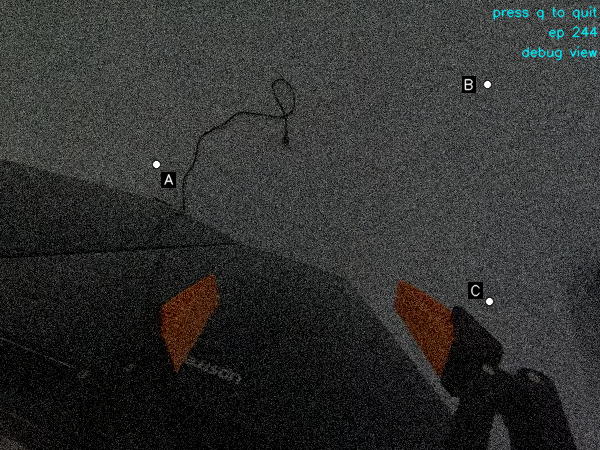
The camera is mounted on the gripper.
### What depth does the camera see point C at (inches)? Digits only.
35.3

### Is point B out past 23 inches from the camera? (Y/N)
Y

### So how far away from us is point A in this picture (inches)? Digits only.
37.9

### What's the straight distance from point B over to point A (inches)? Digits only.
56.7

